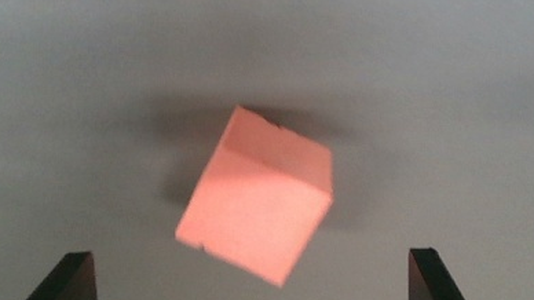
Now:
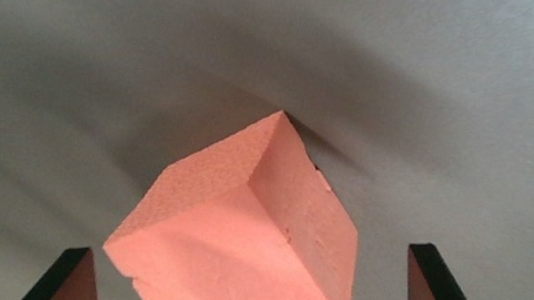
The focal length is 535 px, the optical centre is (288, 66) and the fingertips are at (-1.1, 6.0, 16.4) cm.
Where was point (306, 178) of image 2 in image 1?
[273, 134]
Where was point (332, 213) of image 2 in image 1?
[303, 145]
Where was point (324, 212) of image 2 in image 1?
[295, 146]
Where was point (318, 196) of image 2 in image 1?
[288, 140]
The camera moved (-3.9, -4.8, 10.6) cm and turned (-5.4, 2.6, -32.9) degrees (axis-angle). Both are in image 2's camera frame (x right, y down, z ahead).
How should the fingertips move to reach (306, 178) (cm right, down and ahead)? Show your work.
Same point in image 1: (273, 134)
Lens distortion: small
With the camera's turn undone = (273, 134) rotated by (5.4, -2.6, 32.9) degrees = (230, 60)
Disparity in y = 60 - 178 = -118 px
Pixels from centre = 60 - 66 = -6 px
Depth = (focal length × move down - pixels from centre × move ahead) / disparity = (535 × (-4.8) - (-6) × 10.6) / (-118) = (-2568 - (-63.6)) / (-118) = -2504.4 / (-118) = 21.2 cm
Right of the camera = (x - centre x) × depth / focal length = (306 - 288) × 21.2 / 535 = 0.7 cm
Down from the camera = (y - centre y) × depth / focal length = (178 - 66) × 21.2 / 535 = 4.4 cm
From the fingertips = (right, down, depth) - fingertips = (0.7, 4.4, 21.2) - (-1.1, 6.0, 16.4) = (1.8, -1.6, 4.8) cm
Would the fingertips close on that exact spot? no
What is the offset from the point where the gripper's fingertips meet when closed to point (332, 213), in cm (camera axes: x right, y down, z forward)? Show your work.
Same point in image 1: (303, 145)
Lens distortion: small
With the camera's turn undone = (303, 145) rotated by (5.4, -2.6, 32.9) degrees = (249, 86)
Disparity in y = 86 - 213 = -127 px
Pixels from centre = 86 - 66 = 20 px
Depth = (focal length × move down - pixels from centre × move ahead) / disparity = (535 × (-4.8) - 20 × 10.6) / (-127) = (-2568 - 212) / (-127) = -2780 / (-127) = 21.9 cm
Right of the camera = (x - centre x) × depth / focal length = (332 - 288) × 21.9 / 535 = 1.8 cm
Down from the camera = (y - centre y) × depth / focal length = (213 - 66) × 21.9 / 535 = 6.0 cm
From the fingertips = (right, down, depth) - fingertips = (1.8, 6.0, 21.9) - (-1.1, 6.0, 16.4) = (2.9, 0.0, 5.5) cm
Would the fingertips close on that exact spot? no
